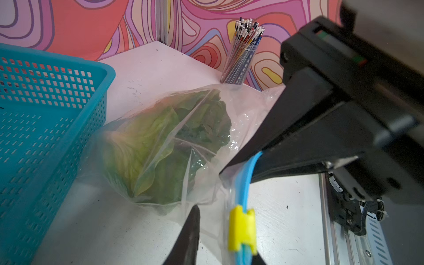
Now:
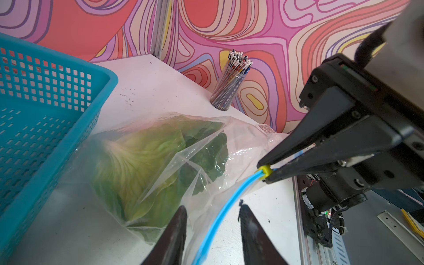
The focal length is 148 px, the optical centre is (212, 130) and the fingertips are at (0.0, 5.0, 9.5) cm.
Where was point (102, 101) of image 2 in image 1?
[100, 96]
